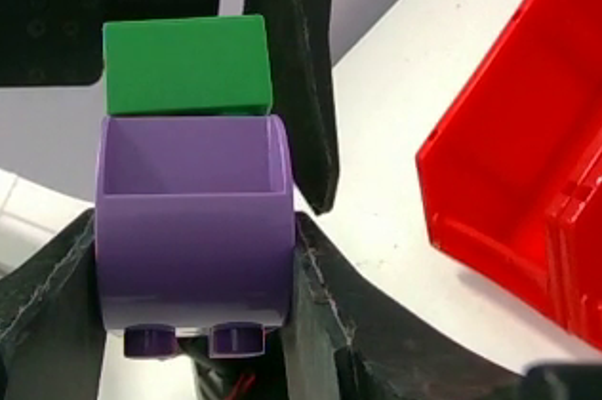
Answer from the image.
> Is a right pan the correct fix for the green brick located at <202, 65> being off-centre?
no
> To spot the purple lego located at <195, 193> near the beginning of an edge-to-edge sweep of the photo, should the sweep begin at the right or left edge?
left
